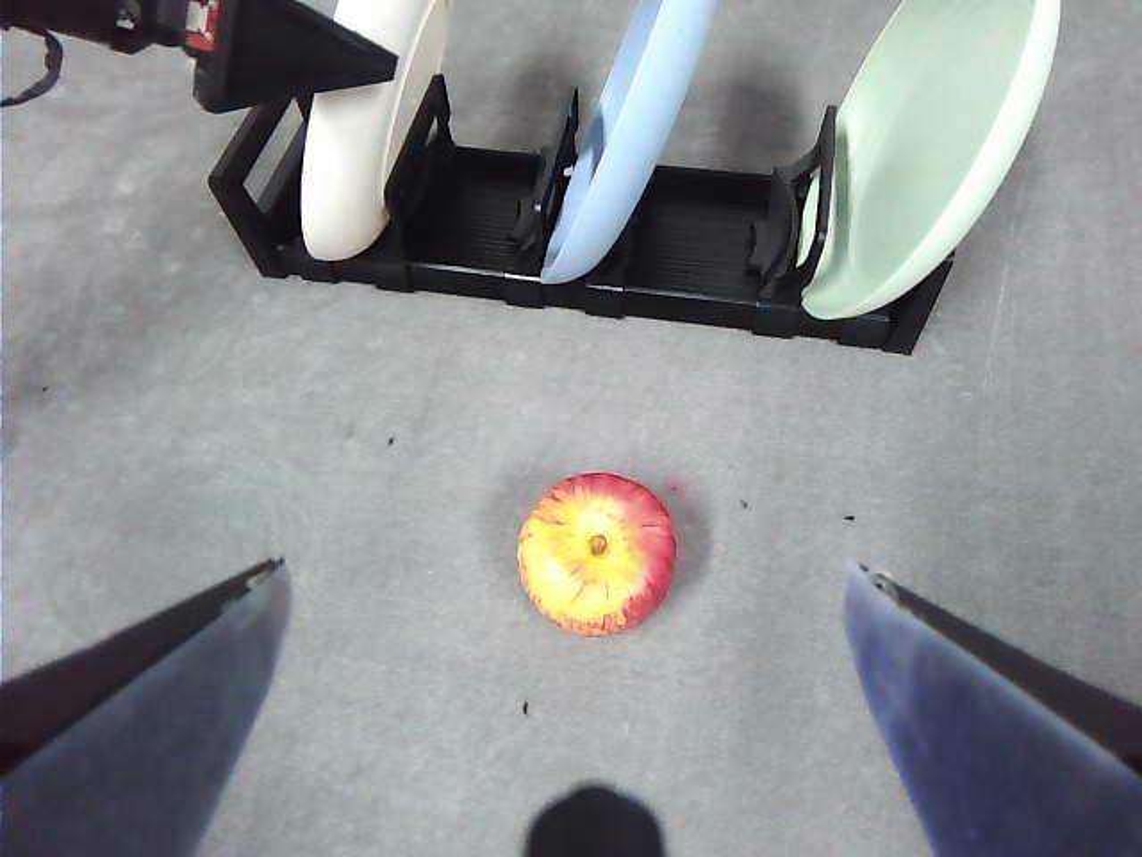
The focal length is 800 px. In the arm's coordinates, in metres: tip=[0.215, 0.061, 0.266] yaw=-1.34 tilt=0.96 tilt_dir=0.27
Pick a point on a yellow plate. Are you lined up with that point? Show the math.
Yellow plate: pixel (363, 141)
Going straight down, the gripper lands at: (605, 817)
Gap right in the picture ≈ -0.112 m
Gap up in the picture ≈ 0.272 m
Picture right, in the arm's axes = (cos(yaw), sin(yaw)) = (cos(-1.34), sin(-1.34)) = (0.229, -0.973)
Picture up, in the arm's axes = (-sin(yaw), cos(yaw)) = (0.973, 0.229)
Move = gap right × picture right + gap up × picture up = -0.112 × (0.229, -0.973) + 0.272 × (0.973, 0.229) = (0.239, 0.171) m
New position = tip + move = (0.215, 0.061) + (0.239, 0.171) = (0.454, 0.232) m
Length of the move = √(0.239² + 0.171²) = 0.294 m
Lined up (within 0.02 m)? 0.294 ≥ 0.02, so no
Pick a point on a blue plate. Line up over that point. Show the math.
Blue plate: pixel (618, 145)
Going straight down, the gripper lands at: (605, 817)
Gap right in the picture ≈ 0.009 m
Gap up in the picture ≈ 0.237 m
Picture right, in the arm's axes = (cos(yaw), sin(yaw)) = (cos(-1.34), sin(-1.34)) = (0.229, -0.973)
Picture up, in the arm's axes = (-sin(yaw), cos(yaw)) = (0.973, 0.229)
Move = gap right × picture right + gap up × picture up = 0.009 × (0.229, -0.973) + 0.237 × (0.973, 0.229) = (0.233, 0.046) m
New position = tip + move = (0.215, 0.061) + (0.233, 0.046) = (0.448, 0.107) m
Length of the move = √(0.233² + 0.046²) = 0.237 m
Already lined up (within 0.02 m)? 0.237 ≥ 0.02, so no
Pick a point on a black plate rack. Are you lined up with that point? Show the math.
Black plate rack: pixel (696, 247)
Going straight down, the gripper lands at: (605, 817)
Gap right in the picture ≈ 0.059 m
Gap up in the picture ≈ 0.320 m
Picture right, in the arm's axes = (cos(yaw), sin(yaw)) = (cos(-1.34), sin(-1.34)) = (0.229, -0.973)
Picture up, in the arm's axes = (-sin(yaw), cos(yaw)) = (0.973, 0.229)
Move = gap right × picture right + gap up × picture up = 0.059 × (0.229, -0.973) + 0.320 × (0.973, 0.229) = (0.325, 0.016) m
New position = tip + move = (0.215, 0.061) + (0.325, 0.016) = (0.540, 0.077) m
Length of the move = √(0.325² + 0.016²) = 0.325 m
Lined up (within 0.02 m)? 0.325 ≥ 0.02, so no
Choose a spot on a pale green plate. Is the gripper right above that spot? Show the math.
Pale green plate: pixel (918, 152)
Going straight down, the gripper lands at: (605, 817)
Gap right in the picture ≈ 0.170 m
Gap up in the picture ≈ 0.312 m
Picture right, in the arm's axes = (cos(yaw), sin(yaw)) = (cos(-1.34), sin(-1.34)) = (0.229, -0.973)
Picture up, in the arm's axes = (-sin(yaw), cos(yaw)) = (0.973, 0.229)
Move = gap right × picture right + gap up × picture up = 0.170 × (0.229, -0.973) + 0.312 × (0.973, 0.229) = (0.343, -0.094) m
New position = tip + move = (0.215, 0.061) + (0.343, -0.094) = (0.558, -0.033) m
Length of the move = √(0.343² + (-0.094)²) = 0.356 m
Lined up (within 0.02 m)? 0.356 ≥ 0.02, so no
